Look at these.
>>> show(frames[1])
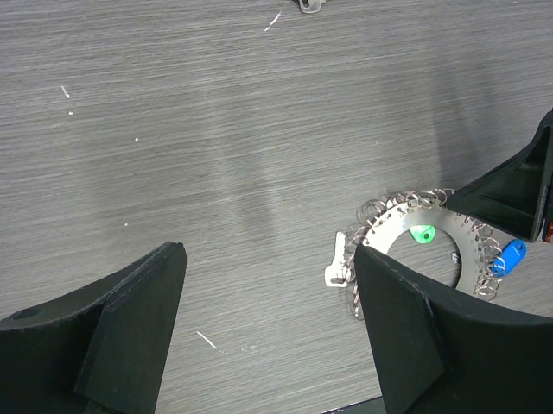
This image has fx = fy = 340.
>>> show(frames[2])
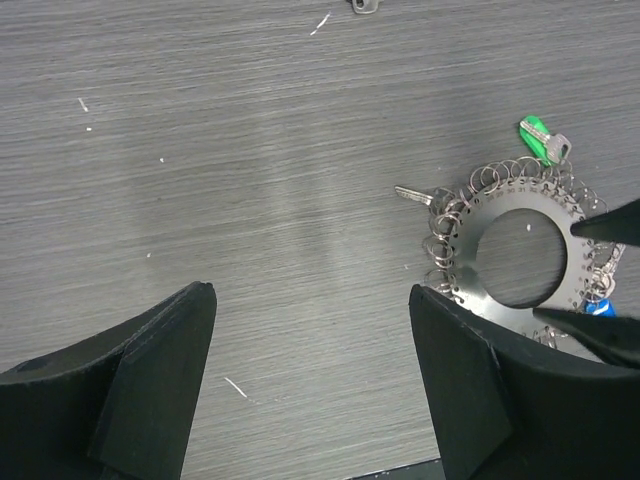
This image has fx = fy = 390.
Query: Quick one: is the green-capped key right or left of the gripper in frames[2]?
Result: right
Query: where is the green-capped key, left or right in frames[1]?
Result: right
